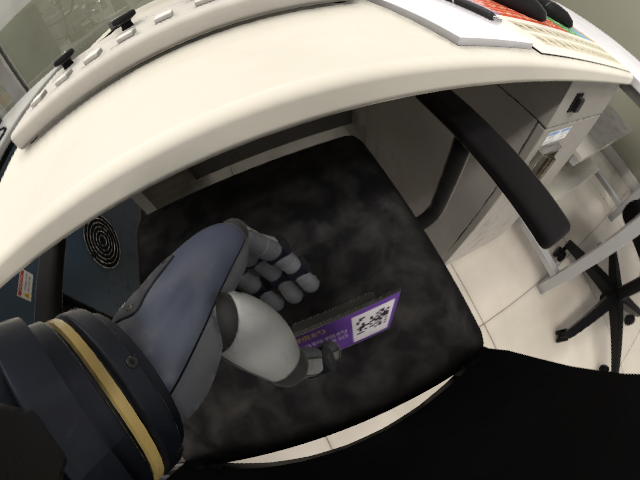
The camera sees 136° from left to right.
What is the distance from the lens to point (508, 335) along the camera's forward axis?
0.717m

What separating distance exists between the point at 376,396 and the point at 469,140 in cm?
31.4

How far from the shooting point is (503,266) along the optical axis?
2.712 feet

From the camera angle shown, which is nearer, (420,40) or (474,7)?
(420,40)

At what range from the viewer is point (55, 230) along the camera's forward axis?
110 mm

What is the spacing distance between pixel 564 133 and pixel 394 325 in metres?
0.474

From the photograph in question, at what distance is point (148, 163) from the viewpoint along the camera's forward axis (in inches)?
4.50

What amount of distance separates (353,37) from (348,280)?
0.276m

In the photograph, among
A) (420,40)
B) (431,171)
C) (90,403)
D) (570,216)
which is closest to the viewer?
(90,403)

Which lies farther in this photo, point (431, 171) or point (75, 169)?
point (431, 171)

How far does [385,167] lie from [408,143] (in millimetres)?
217

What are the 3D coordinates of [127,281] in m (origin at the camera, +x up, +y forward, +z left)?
(-0.136, 0.720, 0.629)

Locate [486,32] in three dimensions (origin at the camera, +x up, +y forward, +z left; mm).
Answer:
(165, 140, -132)

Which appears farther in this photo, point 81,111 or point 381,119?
point 381,119

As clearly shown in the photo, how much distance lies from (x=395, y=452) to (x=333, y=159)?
0.418m

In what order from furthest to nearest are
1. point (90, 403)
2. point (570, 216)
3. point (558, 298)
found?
point (570, 216), point (558, 298), point (90, 403)

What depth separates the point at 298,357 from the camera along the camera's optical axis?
0.376 ft

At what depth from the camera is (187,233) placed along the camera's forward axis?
0.397 m

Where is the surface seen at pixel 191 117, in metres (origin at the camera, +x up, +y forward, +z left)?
(0.060, 0.113, 0.063)

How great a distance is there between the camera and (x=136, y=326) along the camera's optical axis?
6.6 centimetres

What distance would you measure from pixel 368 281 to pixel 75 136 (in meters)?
0.348

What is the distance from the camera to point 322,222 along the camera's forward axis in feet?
1.270

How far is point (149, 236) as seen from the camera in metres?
0.402
